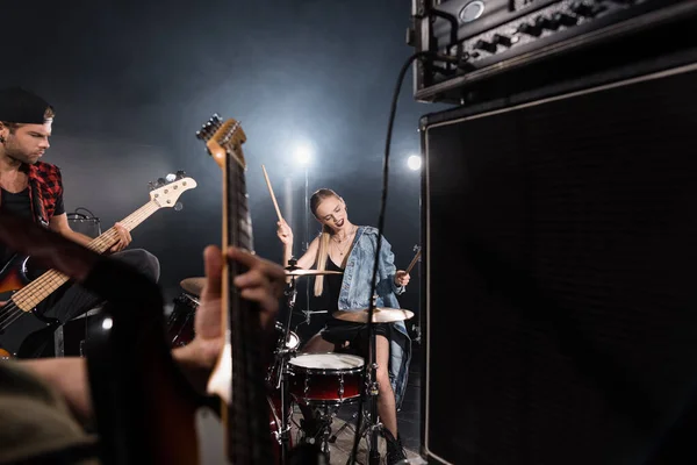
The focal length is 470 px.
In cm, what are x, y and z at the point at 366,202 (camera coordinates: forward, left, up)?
(600, -23, 38)

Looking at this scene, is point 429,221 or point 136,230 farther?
point 136,230

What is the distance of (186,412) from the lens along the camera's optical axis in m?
0.56

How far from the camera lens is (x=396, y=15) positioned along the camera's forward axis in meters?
5.71

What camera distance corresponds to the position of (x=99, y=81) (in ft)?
15.6

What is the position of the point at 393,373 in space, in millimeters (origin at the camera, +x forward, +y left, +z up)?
(3201, -306, -966)

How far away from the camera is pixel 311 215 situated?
19.5 feet

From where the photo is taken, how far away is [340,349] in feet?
10.2

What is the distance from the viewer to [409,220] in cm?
604

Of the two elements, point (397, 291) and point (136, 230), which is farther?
point (136, 230)

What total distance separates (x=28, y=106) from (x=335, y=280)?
246 centimetres

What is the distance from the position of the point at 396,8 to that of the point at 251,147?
2.44m

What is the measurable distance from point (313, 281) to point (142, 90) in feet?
9.52

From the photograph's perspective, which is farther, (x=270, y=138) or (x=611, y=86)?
(x=270, y=138)

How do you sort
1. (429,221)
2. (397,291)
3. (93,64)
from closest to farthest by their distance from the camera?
(429,221) < (397,291) < (93,64)

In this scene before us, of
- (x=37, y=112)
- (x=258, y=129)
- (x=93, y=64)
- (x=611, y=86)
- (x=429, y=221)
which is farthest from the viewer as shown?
(x=258, y=129)

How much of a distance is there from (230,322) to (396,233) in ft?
18.1

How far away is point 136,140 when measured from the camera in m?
4.94

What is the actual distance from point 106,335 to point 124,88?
16.8ft

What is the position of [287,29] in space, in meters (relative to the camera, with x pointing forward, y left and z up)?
(5.64, 0.74, 2.44)

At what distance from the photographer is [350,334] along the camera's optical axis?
10.2 ft

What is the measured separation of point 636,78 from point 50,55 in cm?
527

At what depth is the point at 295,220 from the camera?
19.4 ft
